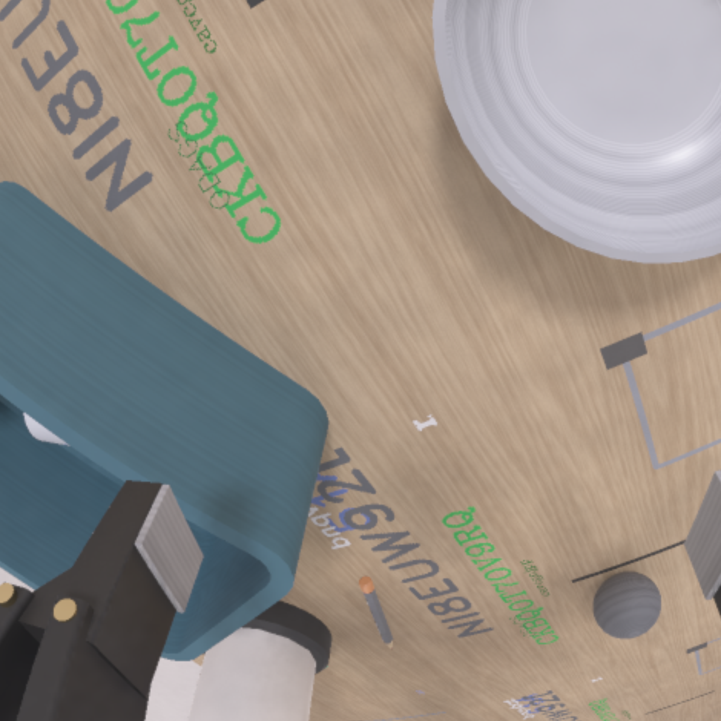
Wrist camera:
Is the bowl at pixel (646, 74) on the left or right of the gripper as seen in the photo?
Right.

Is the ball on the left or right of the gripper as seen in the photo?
Right.

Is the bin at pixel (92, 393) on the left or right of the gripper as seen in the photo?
Left.

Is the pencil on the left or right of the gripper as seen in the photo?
Left.

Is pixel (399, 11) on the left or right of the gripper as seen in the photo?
Left.

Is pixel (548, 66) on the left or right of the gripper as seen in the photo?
Right.

